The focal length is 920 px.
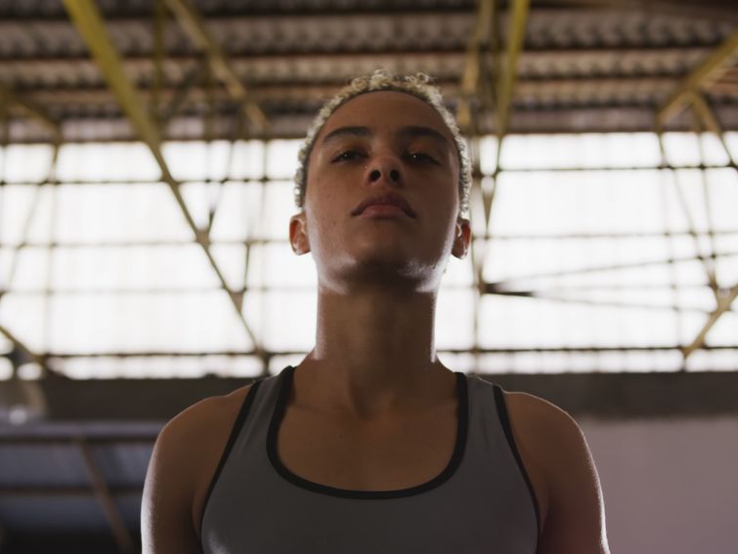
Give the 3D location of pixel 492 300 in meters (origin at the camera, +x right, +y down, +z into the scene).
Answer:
(1.43, 0.28, 10.68)

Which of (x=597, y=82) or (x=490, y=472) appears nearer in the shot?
(x=490, y=472)

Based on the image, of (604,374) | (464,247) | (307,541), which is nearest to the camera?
(307,541)

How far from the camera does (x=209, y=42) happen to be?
28.0 feet

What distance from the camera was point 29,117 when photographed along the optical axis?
11.2 metres

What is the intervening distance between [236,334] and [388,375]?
31.3 ft

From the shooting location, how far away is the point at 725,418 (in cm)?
1011

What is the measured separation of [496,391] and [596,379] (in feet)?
29.4

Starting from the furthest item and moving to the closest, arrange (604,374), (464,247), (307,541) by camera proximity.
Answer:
(604,374)
(464,247)
(307,541)

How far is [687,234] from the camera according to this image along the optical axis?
10687mm

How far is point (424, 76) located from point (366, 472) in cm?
83

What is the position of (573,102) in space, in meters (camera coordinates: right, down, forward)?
(2.51, -2.14, 11.32)

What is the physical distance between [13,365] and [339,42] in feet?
15.4

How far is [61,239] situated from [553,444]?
1057 centimetres

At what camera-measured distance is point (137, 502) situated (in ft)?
37.6

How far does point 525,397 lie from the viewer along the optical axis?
1465 mm

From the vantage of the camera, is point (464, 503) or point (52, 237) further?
point (52, 237)

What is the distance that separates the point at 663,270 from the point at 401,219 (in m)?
9.78

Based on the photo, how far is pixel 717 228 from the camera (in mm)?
10695

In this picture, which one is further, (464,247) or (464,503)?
(464,247)

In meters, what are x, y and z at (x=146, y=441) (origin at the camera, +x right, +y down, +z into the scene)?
(-2.65, 1.96, 10.97)

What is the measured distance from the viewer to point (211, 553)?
4.13 ft

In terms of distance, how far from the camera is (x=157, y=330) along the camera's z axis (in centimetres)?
1086
